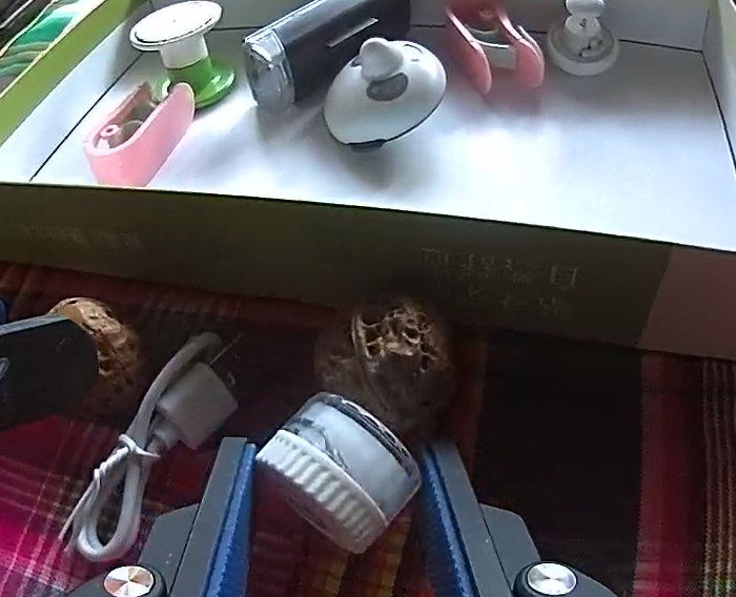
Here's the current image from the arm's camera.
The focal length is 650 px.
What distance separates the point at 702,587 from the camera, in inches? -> 4.2in
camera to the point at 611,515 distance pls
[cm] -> 11.8cm
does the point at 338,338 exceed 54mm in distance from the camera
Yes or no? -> yes
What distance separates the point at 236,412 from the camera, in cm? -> 14.4cm
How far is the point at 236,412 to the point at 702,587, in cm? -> 10.8cm
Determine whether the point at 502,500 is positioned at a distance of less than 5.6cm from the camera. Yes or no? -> no
